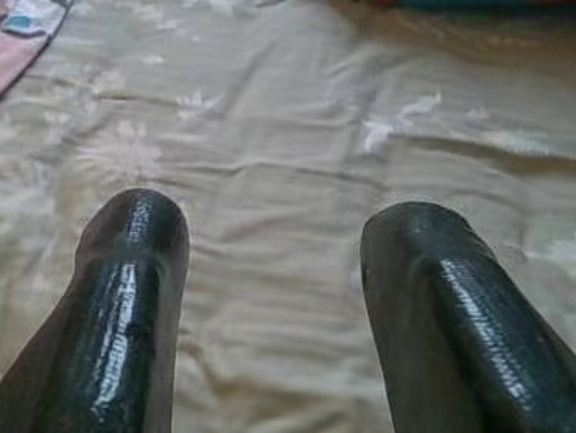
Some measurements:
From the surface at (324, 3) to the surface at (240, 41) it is 15.3cm.
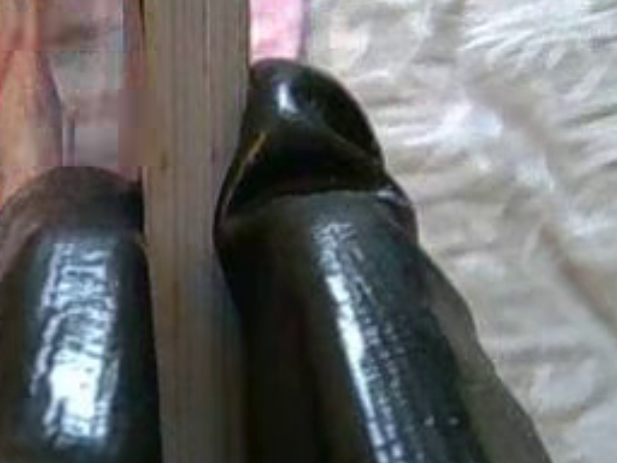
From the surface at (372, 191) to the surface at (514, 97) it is 48.8cm.
